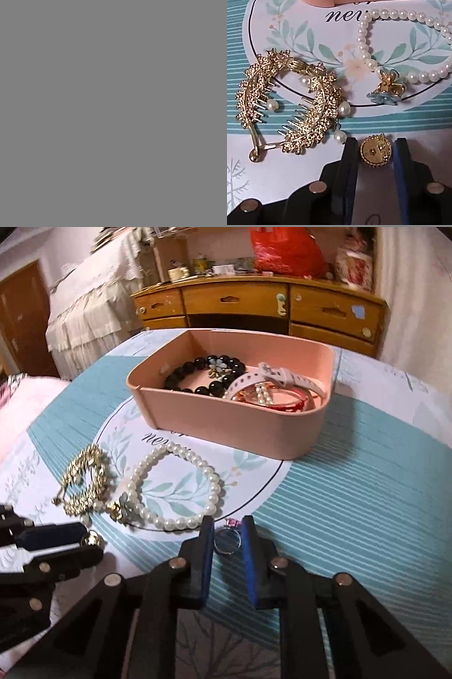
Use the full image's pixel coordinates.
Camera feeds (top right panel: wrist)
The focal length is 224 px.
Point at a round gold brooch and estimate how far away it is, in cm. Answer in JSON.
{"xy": [375, 150], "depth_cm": 12.7}
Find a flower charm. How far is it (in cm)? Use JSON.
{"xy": [388, 88], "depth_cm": 13.1}
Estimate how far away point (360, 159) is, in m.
0.127
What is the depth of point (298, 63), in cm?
14.0
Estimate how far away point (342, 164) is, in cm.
9.6
